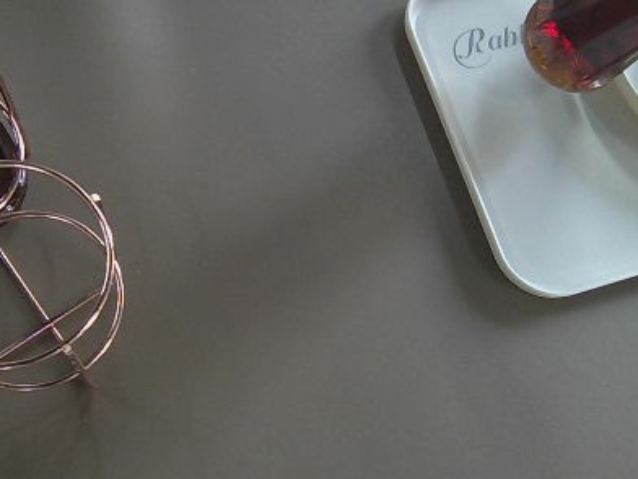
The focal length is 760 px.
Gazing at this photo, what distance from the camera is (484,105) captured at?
49.1 cm

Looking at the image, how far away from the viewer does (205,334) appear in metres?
0.408

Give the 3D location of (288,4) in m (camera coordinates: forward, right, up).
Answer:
(0.493, -0.020, 0.149)

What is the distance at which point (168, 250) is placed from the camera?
42.1 centimetres

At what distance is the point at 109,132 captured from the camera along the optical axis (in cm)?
43.9

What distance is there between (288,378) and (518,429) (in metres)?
0.131

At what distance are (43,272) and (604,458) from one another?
1.072 ft

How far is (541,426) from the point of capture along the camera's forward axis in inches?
16.78

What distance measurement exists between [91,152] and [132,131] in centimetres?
2.7

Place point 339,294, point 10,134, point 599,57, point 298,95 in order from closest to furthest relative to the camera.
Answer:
point 10,134
point 599,57
point 339,294
point 298,95

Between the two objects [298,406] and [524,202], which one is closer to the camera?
[298,406]

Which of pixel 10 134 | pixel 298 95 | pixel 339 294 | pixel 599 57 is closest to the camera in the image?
pixel 10 134

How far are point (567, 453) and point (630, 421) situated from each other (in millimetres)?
44

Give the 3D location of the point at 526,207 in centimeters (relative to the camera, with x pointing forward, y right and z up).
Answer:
(47.1, 12.5, 1.9)

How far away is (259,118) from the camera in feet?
1.511

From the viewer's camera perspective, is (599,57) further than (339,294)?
No

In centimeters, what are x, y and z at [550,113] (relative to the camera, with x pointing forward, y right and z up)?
(49.8, 14.6, 7.9)

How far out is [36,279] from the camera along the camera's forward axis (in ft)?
1.317

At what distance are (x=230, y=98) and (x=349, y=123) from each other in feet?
0.242

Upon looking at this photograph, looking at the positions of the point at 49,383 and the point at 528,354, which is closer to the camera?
the point at 49,383

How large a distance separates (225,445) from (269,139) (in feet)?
0.597

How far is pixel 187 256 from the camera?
0.422 meters

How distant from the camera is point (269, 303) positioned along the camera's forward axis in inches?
16.59
